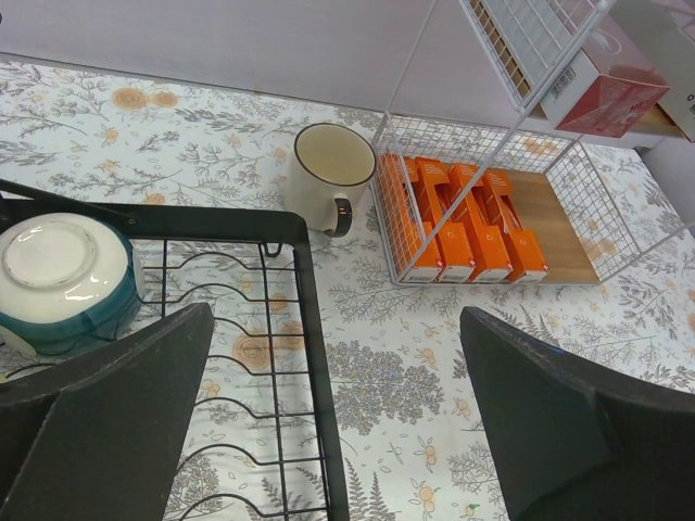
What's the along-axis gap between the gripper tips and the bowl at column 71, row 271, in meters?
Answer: 0.10 meters
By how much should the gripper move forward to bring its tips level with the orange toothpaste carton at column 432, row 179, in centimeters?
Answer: 33 centimeters
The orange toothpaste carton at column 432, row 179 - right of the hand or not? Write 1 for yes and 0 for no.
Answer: 1
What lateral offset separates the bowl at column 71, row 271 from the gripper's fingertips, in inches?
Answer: 7 inches to the left
